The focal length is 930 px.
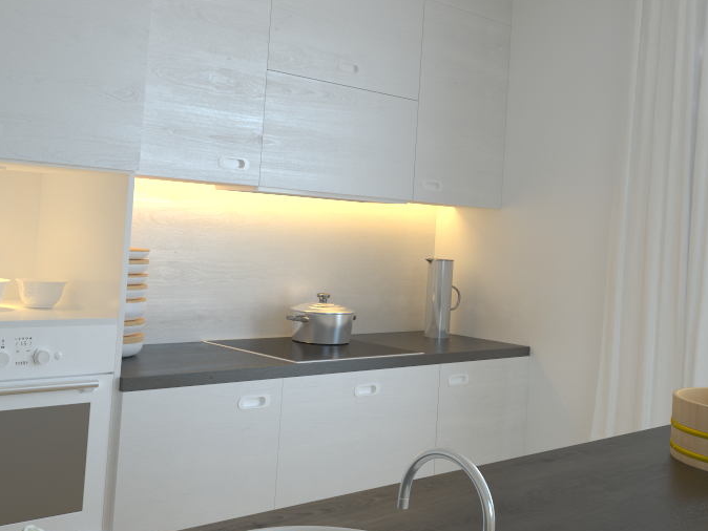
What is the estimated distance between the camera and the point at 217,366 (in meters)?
3.05

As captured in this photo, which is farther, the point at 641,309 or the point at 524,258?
the point at 524,258

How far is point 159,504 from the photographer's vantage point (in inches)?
113

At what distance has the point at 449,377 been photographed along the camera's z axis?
12.3 ft

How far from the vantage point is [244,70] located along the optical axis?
319 centimetres

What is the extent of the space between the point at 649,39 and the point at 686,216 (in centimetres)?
74

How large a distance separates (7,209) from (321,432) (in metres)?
1.30

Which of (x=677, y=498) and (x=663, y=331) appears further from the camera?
(x=663, y=331)

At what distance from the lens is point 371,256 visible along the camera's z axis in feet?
13.9

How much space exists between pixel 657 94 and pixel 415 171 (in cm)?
101

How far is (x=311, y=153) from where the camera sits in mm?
3430

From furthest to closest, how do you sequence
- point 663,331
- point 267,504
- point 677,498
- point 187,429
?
point 663,331 > point 267,504 > point 187,429 > point 677,498

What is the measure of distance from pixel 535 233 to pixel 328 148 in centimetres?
114

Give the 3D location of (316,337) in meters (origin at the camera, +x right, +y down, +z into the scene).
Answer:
(-0.15, 0.28, 3.72)

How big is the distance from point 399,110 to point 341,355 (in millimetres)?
1022

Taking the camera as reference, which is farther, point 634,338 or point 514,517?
point 634,338

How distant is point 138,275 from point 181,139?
0.48 metres

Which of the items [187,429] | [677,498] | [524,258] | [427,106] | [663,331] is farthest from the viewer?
[524,258]

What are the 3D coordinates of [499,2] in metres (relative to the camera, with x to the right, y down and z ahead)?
(0.66, -1.20, 4.14)

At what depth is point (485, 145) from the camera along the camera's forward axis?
414cm

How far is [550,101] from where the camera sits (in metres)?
4.05

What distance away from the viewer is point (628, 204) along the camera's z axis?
3716mm

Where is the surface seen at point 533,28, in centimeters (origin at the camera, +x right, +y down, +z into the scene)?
(81, -107, 412)
